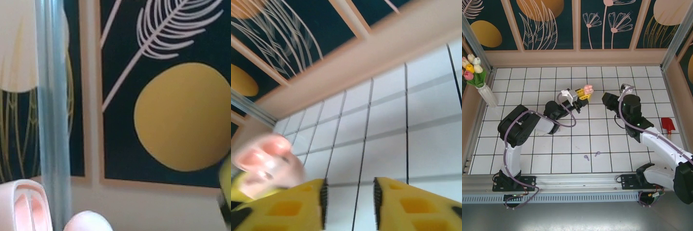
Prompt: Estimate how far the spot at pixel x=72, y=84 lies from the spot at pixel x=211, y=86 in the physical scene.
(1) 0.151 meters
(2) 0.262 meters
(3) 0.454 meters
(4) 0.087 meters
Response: (2) 0.262 meters

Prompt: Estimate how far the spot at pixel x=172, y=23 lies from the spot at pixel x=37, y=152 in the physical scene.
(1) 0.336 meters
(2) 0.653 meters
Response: (1) 0.336 meters

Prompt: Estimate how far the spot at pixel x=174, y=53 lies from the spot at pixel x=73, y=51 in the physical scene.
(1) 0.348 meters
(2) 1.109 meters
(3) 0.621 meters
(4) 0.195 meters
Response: (4) 0.195 meters

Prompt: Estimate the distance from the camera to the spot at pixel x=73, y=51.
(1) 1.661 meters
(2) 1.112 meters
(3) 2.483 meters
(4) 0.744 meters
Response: (4) 0.744 meters

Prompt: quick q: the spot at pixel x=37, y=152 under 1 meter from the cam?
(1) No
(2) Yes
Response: (2) Yes

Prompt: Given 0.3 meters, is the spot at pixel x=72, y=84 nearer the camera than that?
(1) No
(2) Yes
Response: (1) No

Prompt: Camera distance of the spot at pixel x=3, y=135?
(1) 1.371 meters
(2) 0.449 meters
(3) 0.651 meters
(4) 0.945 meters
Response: (3) 0.651 meters

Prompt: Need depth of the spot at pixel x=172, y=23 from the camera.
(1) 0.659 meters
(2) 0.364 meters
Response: (1) 0.659 meters

